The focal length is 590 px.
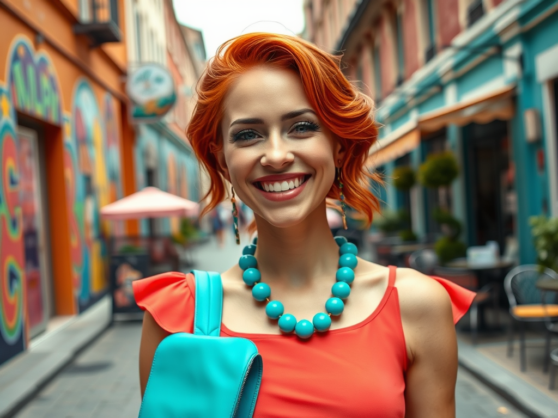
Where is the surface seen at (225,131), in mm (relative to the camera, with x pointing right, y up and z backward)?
(-150, 217, -1634)

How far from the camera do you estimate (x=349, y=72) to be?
2161 centimetres

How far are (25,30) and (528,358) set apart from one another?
7.30 metres

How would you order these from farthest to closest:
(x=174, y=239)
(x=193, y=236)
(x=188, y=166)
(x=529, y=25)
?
(x=188, y=166)
(x=193, y=236)
(x=174, y=239)
(x=529, y=25)

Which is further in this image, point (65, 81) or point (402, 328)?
point (65, 81)

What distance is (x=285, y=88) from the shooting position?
1.55m

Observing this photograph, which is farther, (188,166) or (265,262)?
(188,166)

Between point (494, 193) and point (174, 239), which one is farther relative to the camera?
point (174, 239)

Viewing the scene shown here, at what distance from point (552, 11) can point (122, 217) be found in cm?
725

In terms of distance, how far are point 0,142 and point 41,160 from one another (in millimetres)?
2365

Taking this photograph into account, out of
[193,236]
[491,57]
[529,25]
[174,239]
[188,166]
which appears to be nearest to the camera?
[529,25]

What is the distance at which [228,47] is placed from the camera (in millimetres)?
1616

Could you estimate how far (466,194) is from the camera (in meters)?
10.5

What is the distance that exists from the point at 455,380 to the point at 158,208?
8.92 m

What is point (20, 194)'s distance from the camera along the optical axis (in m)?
7.29

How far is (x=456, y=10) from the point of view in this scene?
10.5 meters

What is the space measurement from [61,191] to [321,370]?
27.7 feet

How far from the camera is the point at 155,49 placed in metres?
20.9

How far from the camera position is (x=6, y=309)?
6668 millimetres

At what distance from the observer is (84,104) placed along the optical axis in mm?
10688

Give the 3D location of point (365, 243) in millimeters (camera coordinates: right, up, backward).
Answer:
(2938, -1151, -19797)

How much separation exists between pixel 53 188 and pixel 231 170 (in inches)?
328

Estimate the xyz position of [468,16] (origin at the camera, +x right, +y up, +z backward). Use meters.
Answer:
(3.22, 3.28, -9.95)
